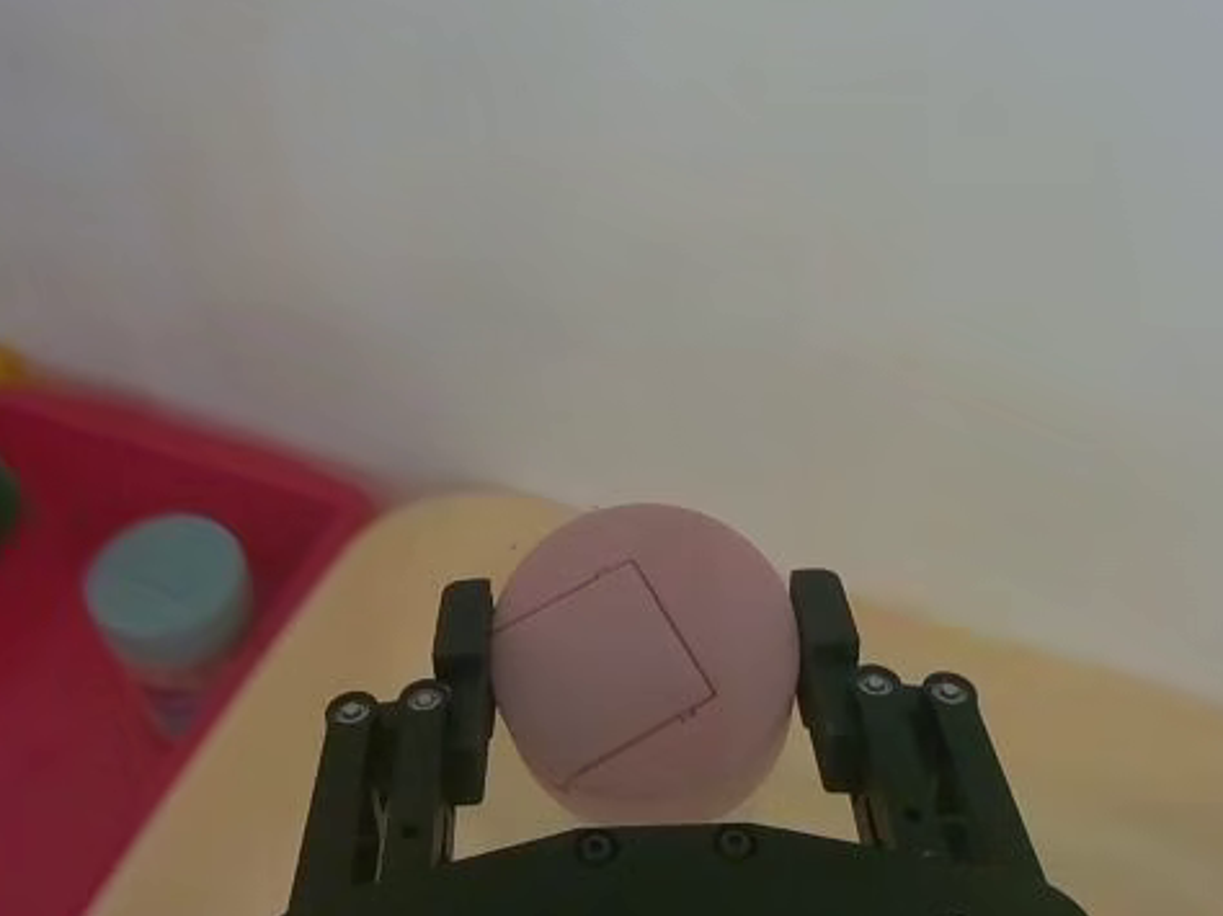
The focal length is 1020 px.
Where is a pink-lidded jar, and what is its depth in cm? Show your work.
Pixel: (638, 721)
Edge pixels: (494, 664), (795, 664)
Span in pixels = 795 - 494 = 301 px
Real span: about 4.9 cm
Distance from the camera = focal length * real span / span in pixels = 1020 * 4.9 / 301 = 16.6 cm
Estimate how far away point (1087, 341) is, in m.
0.257
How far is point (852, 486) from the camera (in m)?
0.315
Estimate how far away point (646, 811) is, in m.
0.159
